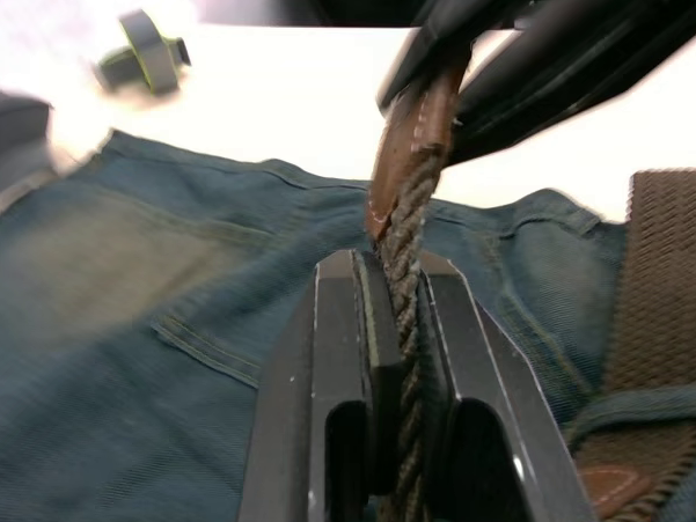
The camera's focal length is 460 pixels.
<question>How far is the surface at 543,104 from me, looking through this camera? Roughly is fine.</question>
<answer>100 mm</answer>
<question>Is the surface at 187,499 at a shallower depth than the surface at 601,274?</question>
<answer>yes</answer>
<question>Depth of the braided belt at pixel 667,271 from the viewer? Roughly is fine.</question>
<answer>175 mm</answer>
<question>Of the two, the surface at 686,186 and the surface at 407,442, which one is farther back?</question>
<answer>the surface at 686,186</answer>
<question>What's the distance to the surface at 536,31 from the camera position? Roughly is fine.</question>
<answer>94 mm</answer>
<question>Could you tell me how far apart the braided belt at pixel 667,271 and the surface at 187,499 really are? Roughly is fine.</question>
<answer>204 mm</answer>
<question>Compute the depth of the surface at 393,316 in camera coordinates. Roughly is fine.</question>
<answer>68 mm</answer>
